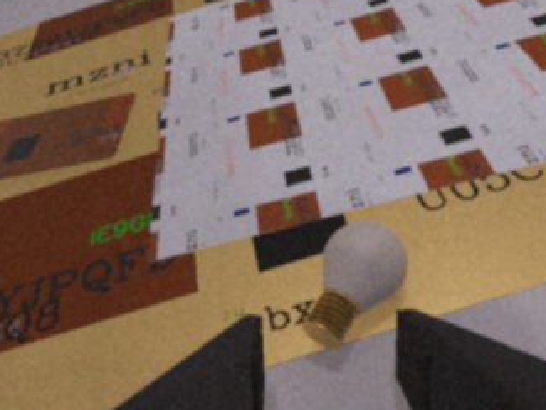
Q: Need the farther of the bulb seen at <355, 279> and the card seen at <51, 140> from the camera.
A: The card sits farther back.
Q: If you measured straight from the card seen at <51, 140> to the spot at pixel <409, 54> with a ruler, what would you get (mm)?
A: 183mm
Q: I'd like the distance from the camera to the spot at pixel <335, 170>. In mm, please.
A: Roughly 202mm from the viewpoint.
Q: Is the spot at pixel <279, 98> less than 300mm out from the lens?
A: yes
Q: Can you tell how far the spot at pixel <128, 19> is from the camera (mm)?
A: Depth: 360mm.
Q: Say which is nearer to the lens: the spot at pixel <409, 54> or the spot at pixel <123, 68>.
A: It looks like the spot at pixel <409, 54> is nearer.
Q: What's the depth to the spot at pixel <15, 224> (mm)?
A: That's 230mm.
